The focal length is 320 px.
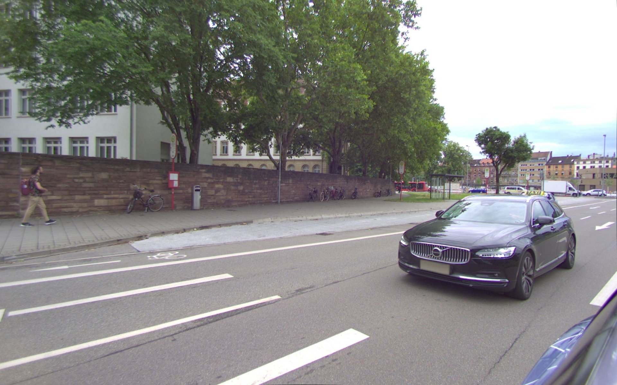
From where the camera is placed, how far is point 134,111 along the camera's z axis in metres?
21.5

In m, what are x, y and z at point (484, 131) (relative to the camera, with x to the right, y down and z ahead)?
(29.79, -9.17, 52.69)

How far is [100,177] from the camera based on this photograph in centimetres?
1312

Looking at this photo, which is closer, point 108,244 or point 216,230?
point 108,244

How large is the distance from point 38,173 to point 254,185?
11150 mm

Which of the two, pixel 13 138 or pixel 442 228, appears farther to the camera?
pixel 13 138

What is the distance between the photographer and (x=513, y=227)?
4800 mm

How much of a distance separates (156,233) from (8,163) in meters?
6.18

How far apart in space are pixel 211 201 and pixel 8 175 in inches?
323

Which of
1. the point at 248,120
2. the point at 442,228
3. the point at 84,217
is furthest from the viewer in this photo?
the point at 248,120

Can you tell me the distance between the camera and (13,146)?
23778 millimetres

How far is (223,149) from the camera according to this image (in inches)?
2689

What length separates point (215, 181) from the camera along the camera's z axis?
57.3ft

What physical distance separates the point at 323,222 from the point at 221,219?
4461 mm

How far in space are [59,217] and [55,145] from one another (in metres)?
15.3

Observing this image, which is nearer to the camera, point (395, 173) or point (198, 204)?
point (198, 204)

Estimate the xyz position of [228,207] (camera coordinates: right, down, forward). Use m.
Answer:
(-4.15, 0.96, 17.38)

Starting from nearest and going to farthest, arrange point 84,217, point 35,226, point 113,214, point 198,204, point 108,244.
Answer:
point 108,244 < point 35,226 < point 84,217 < point 113,214 < point 198,204

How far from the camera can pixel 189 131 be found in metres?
18.4

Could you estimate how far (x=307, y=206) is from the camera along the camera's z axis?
19.9 m

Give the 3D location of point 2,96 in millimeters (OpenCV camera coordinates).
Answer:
(-22915, -6739, 24227)

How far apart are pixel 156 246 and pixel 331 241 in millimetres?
4821

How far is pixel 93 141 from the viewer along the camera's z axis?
2224 centimetres
